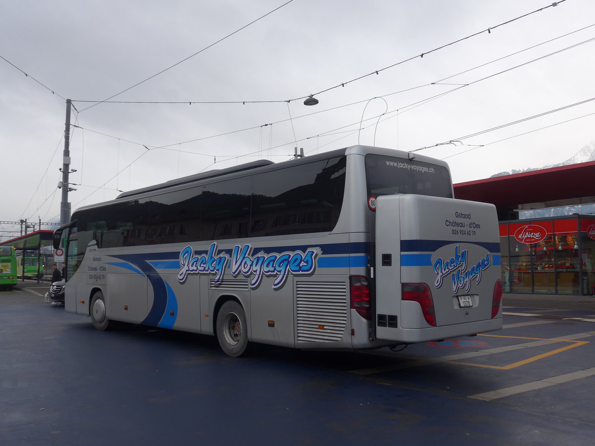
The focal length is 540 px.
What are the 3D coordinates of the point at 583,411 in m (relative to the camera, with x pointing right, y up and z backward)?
(3.21, -2.11, -6.00)

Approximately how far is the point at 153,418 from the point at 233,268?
4098mm

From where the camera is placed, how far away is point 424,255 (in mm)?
7277

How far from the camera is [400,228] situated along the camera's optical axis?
7.28m

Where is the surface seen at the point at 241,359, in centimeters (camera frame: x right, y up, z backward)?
(-99, -243, -952)

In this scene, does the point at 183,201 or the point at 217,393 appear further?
the point at 183,201

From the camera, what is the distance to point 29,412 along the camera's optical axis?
246 inches

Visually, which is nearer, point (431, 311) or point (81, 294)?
point (431, 311)

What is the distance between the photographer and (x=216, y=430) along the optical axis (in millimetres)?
5434

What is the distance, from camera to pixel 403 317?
23.5ft

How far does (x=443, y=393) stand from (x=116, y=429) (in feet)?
13.1

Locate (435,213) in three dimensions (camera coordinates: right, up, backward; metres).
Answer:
(1.94, 0.14, -7.54)

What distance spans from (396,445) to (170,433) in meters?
2.22

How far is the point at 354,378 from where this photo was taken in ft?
25.8

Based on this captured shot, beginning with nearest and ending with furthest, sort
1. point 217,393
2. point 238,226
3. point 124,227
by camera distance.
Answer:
point 217,393
point 238,226
point 124,227

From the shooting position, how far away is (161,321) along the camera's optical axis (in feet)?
38.1

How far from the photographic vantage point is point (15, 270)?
35719mm

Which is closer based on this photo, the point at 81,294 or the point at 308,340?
the point at 308,340

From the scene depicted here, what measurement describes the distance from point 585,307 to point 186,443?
1864 cm

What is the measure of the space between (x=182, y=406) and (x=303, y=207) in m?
3.55

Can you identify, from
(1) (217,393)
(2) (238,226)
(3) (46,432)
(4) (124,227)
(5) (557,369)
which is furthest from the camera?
(4) (124,227)

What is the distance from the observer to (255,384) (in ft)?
24.7

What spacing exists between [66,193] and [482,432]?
23868 millimetres
